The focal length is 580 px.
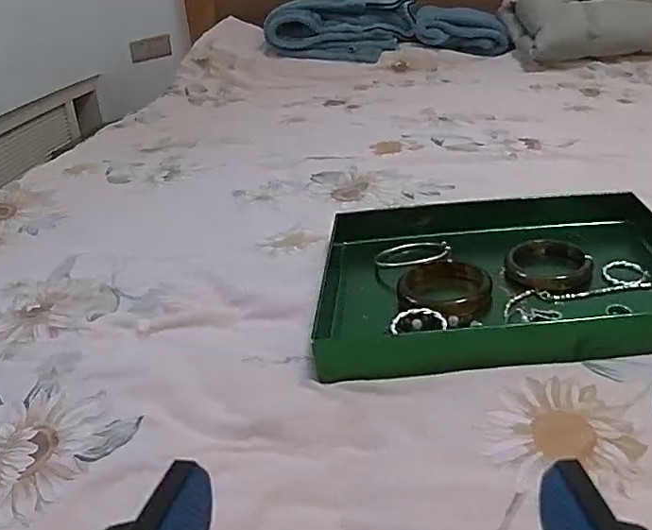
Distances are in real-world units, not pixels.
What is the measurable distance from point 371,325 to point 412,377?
0.08 meters

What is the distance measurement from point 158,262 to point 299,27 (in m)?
1.14

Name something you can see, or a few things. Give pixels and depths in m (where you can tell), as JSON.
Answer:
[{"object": "grey coat", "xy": [603, 23], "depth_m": 1.273}, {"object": "thin silver bangle", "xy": [409, 252]}, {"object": "silver chain", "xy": [584, 297]}, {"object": "green tray", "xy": [518, 353], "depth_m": 0.359}, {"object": "dark beaded bracelet", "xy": [419, 320]}]

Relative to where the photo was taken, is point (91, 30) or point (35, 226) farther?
point (91, 30)

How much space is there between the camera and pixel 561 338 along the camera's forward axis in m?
0.35

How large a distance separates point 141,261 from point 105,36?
1792 millimetres

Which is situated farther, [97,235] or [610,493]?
[97,235]

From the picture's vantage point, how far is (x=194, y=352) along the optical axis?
0.44 meters

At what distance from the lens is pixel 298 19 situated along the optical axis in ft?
4.97

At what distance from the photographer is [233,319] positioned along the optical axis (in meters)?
0.48

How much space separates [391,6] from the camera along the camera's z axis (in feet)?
4.95

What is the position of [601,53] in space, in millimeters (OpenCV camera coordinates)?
(689, -558, 1304)

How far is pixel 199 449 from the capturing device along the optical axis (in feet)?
1.13

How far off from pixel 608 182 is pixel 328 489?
52.8 cm

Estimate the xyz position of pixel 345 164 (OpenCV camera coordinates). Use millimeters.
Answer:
(26, -142, 815)

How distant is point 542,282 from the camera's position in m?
0.44

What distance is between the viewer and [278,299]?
1.627 feet

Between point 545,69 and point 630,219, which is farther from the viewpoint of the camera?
point 545,69
